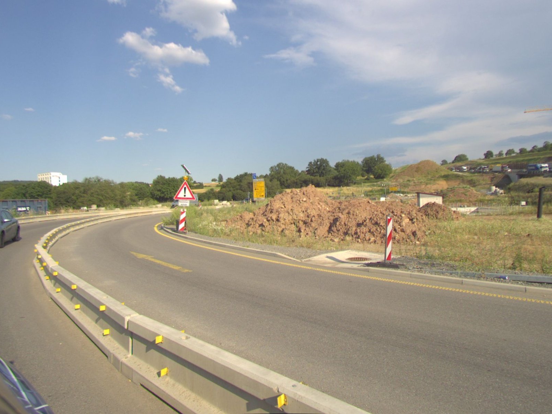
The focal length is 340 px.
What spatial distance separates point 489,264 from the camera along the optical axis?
7765 mm

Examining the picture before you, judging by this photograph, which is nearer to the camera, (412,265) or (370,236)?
(412,265)

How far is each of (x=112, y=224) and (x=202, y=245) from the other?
17.4 m

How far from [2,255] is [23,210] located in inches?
1070

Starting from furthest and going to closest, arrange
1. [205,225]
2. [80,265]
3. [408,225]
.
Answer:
1. [205,225]
2. [408,225]
3. [80,265]

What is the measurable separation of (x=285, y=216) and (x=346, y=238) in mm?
4522

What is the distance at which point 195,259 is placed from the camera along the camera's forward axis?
10095 mm

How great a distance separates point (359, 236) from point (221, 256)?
726 centimetres

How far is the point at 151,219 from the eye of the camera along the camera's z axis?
121 feet

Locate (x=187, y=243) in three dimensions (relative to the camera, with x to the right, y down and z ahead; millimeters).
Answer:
(-3648, 1482, 14383)

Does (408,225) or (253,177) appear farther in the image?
(253,177)

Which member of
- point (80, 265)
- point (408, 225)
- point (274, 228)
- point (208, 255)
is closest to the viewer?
point (80, 265)

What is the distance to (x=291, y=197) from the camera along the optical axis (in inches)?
1072

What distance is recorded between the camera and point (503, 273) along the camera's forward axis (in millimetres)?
6973

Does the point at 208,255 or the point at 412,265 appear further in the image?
the point at 208,255

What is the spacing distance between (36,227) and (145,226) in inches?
286

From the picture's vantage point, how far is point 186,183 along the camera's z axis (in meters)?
19.3

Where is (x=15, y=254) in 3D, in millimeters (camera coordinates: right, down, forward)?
(-8685, 1541, 11743)

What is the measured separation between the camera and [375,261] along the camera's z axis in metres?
9.13

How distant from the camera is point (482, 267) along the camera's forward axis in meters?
7.40

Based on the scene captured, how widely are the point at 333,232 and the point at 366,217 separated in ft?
5.96

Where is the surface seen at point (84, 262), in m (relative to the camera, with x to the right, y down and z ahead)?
(-5.43, 1.53, 9.93)

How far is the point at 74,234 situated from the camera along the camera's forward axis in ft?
64.9
